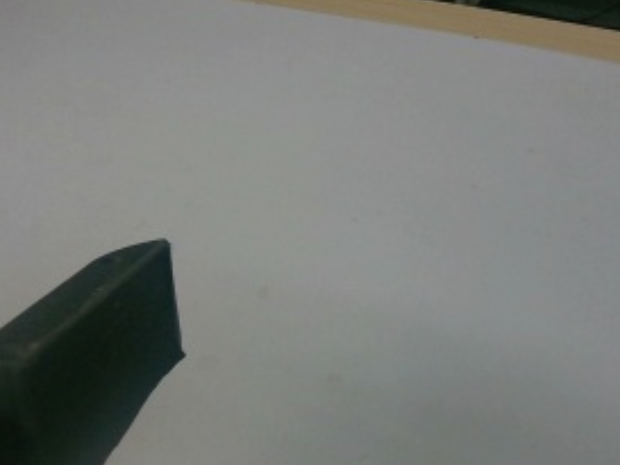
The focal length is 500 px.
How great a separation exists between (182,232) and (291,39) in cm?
21.1

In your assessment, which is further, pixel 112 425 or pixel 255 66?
pixel 255 66

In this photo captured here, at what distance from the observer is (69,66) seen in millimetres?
414

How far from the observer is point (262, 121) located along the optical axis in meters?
0.34

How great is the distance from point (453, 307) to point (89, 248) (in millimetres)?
195

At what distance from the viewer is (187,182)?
30.9 centimetres

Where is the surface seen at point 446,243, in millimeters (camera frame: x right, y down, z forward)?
(72, 6, 255)

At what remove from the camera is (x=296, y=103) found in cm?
34.9

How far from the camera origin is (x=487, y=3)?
1.49 meters

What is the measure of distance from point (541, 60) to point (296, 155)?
20.5 cm

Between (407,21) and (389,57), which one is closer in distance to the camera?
(389,57)

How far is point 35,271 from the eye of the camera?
277mm

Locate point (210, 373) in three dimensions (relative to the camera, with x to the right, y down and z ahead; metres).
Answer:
(-0.043, 0.062, 0.225)

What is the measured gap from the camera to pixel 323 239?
0.27m

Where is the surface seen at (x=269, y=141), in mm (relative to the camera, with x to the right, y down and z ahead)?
(-25, -59, 325)

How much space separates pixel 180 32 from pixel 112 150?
153 mm

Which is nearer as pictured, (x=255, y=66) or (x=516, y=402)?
(x=516, y=402)

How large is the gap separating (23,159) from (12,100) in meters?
0.08

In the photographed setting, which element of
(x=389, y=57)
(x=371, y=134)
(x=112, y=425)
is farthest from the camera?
(x=389, y=57)

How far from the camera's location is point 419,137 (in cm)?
31.2

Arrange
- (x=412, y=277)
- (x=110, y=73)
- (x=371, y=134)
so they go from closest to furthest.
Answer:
(x=412, y=277)
(x=371, y=134)
(x=110, y=73)

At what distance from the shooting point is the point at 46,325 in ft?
0.21

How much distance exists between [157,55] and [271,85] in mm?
110
